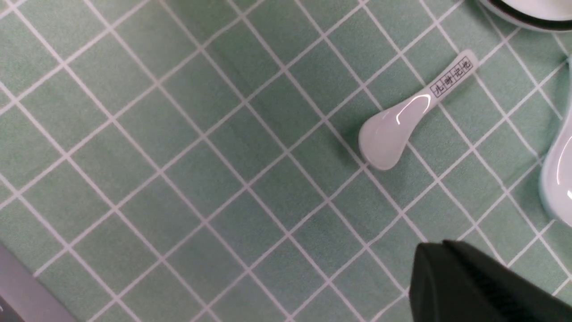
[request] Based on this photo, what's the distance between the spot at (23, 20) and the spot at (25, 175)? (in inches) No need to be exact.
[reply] Around 4 inches, point to point.
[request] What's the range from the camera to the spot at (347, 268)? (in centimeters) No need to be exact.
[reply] 31 centimeters or so.
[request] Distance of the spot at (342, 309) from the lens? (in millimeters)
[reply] Close to 315 millimeters.
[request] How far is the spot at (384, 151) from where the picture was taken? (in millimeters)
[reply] Depth: 298 millimeters.
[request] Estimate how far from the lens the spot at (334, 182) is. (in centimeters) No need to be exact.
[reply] Approximately 31 centimeters.
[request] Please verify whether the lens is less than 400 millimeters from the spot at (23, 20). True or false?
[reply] true
